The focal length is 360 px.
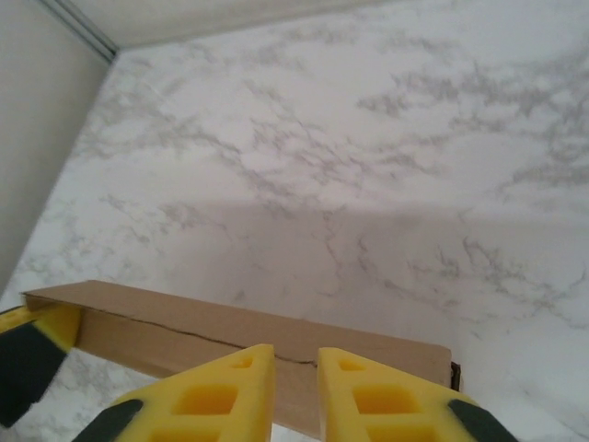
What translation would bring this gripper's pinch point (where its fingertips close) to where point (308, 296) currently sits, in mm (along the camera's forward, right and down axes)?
(292, 15, 40)

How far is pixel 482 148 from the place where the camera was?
366mm

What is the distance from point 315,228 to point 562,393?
0.848ft

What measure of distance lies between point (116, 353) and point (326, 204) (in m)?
0.256

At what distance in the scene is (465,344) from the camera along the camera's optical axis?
12.21 inches

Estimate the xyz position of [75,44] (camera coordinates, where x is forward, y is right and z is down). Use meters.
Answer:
(0.737, -0.451, -0.369)

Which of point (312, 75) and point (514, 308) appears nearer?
point (514, 308)

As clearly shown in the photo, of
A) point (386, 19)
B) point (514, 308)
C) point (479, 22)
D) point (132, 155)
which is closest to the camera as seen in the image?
point (514, 308)

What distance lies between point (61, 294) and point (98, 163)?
1.450 feet

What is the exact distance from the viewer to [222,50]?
1.995ft

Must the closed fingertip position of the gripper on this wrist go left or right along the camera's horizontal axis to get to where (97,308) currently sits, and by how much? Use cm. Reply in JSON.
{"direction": "left", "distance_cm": 12.8}

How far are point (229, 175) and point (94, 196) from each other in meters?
0.271

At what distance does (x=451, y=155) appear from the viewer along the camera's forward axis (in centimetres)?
37.8

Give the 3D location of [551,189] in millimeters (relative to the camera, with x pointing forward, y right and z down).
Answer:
(327, 235, -32)

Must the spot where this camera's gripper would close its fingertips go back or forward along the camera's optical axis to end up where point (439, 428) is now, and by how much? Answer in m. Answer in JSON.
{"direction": "back", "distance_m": 0.037}

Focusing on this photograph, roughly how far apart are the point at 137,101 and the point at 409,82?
48.2 centimetres

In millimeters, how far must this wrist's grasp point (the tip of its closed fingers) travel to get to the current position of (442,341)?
269

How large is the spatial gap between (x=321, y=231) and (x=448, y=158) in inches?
6.07

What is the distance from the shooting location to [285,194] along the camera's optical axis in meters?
0.445

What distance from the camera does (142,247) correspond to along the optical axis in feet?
1.684

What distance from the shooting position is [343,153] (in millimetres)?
433

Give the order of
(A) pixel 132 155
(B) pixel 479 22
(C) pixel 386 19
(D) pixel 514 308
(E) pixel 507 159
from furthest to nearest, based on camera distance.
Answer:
(A) pixel 132 155
(C) pixel 386 19
(B) pixel 479 22
(E) pixel 507 159
(D) pixel 514 308

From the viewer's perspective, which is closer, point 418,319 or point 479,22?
point 418,319

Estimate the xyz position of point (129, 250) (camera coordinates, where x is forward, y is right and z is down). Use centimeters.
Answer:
(52.2, -23.8, 3.9)

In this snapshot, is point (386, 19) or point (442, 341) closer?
point (442, 341)

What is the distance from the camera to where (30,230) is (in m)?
0.682

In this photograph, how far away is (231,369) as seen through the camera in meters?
0.076
